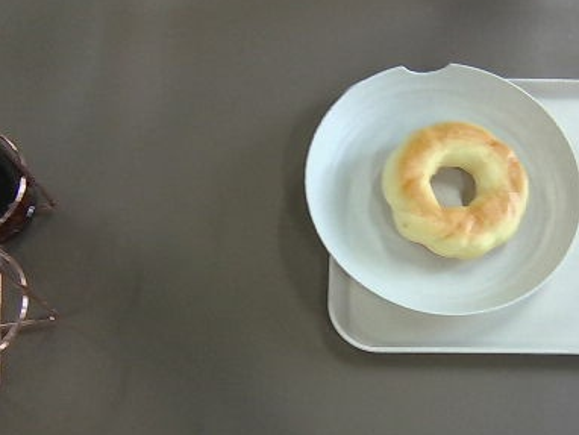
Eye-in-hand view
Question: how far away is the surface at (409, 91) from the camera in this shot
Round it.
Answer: Somewhere near 21in.

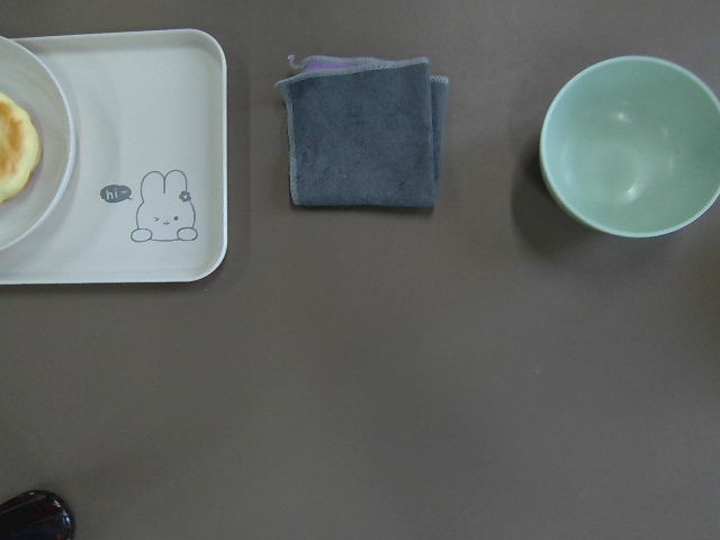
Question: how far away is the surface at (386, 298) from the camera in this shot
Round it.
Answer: Somewhere near 17in.

